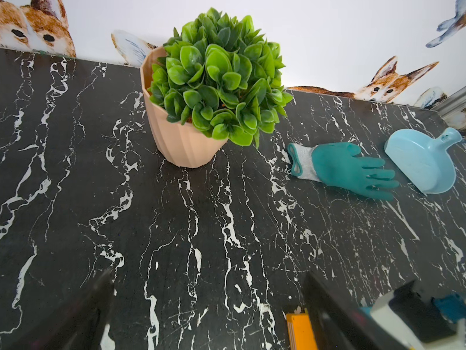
- In 3D, how far are the fingertips from the potted plant located at (210,91)? [mm] Return JSON.
- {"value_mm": 141}
